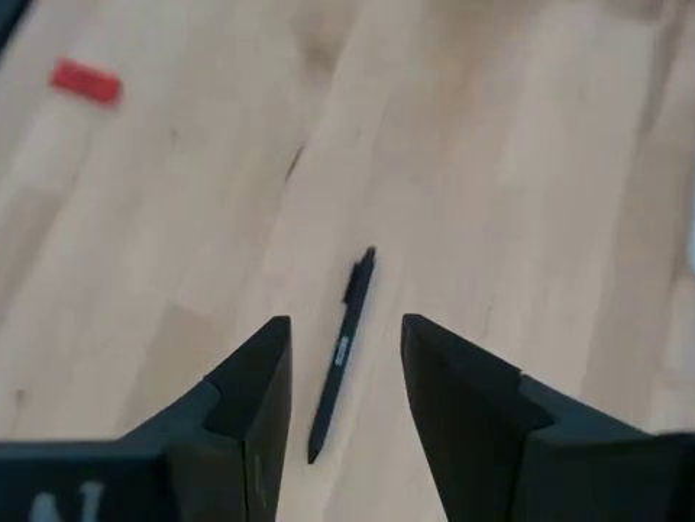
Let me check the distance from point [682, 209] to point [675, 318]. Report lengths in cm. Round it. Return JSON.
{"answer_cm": 9}
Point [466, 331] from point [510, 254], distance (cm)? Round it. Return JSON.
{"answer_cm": 7}
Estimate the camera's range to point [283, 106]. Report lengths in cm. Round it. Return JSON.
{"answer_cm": 35}
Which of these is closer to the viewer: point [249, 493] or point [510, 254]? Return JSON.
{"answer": "point [249, 493]"}
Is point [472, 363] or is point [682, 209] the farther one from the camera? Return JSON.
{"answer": "point [682, 209]"}
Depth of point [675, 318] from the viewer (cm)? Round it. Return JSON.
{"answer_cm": 35}
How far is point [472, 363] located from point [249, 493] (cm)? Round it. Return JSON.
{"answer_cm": 4}
